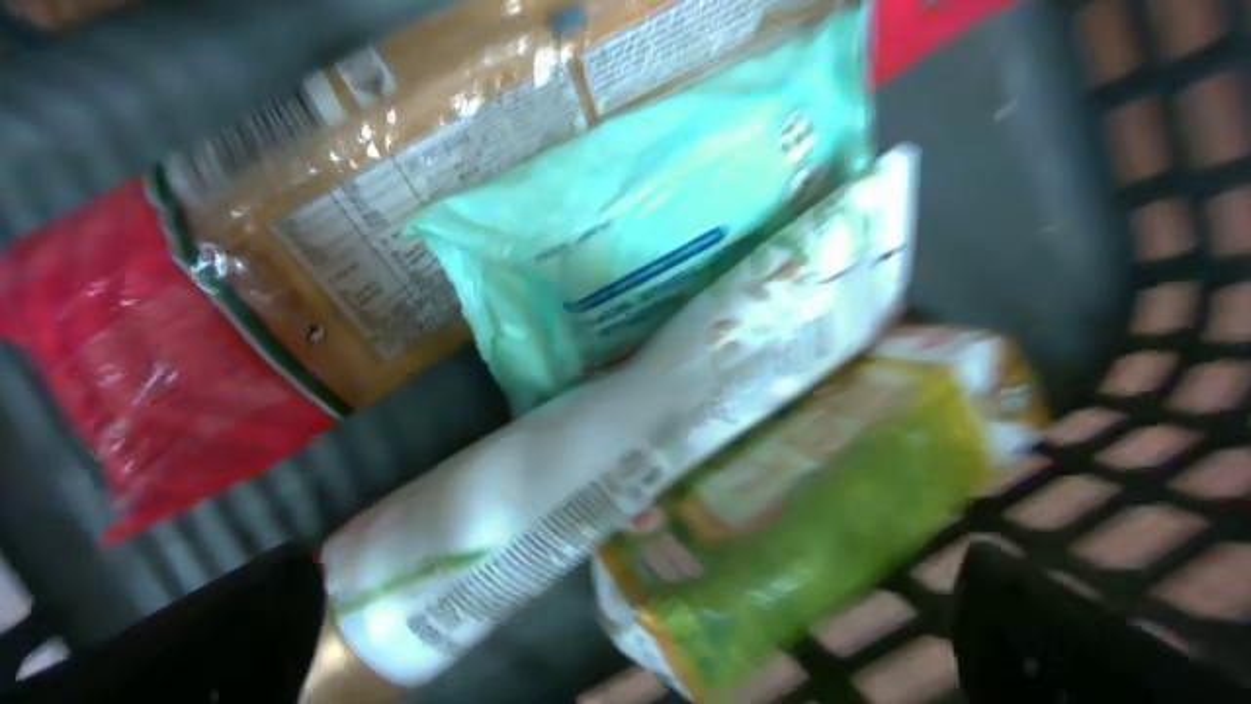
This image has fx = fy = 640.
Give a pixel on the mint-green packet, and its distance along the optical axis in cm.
(626, 218), 16.9 centimeters
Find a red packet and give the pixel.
(137, 372)
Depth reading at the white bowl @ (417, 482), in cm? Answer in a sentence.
There isn't a white bowl in this view.
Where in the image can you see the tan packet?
(393, 178)
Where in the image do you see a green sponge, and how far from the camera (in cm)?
I can't tell, because I don't see any green sponge.
